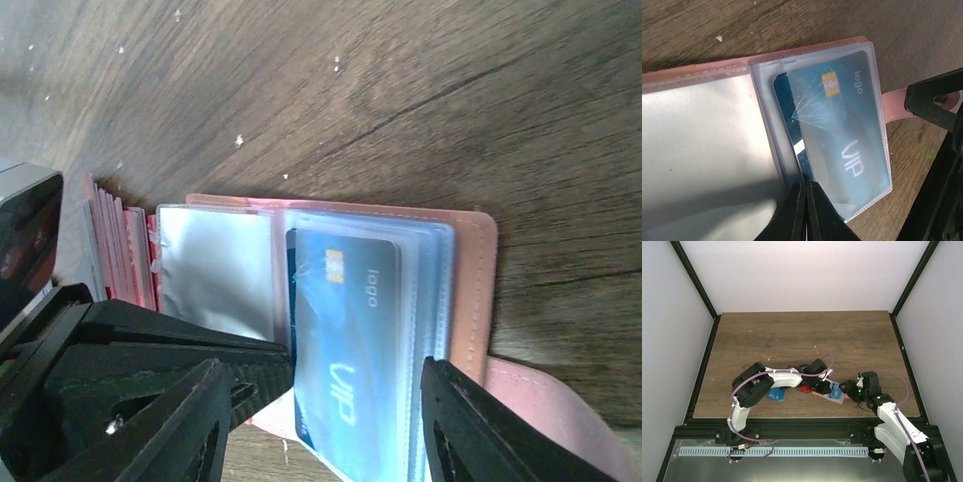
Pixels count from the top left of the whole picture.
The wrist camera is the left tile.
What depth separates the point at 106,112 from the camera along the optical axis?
283 millimetres

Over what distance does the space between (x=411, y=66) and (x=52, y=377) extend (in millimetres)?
145

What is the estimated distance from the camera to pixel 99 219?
0.943 feet

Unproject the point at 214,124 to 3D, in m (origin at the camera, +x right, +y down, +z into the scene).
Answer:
(-0.052, -0.057, 0.193)

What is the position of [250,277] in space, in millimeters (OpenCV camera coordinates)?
(-28, 15, 161)

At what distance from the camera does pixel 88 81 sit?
301 mm

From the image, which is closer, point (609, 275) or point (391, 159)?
point (609, 275)

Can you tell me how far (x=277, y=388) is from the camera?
152 millimetres

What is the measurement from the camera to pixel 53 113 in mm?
372

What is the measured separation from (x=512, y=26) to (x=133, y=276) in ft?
0.803

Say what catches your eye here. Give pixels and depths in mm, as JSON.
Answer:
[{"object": "table", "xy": [401, 100], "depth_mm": 123}, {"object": "card holder", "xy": [470, 292], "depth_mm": 111}]

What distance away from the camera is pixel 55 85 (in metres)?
0.358

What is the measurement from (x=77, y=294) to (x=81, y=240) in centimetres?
20.3

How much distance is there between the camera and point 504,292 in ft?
0.354

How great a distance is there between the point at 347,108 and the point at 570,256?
3.31 inches

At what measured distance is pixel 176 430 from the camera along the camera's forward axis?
67mm

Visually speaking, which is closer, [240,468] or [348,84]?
[348,84]

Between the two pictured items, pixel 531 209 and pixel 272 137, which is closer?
pixel 531 209
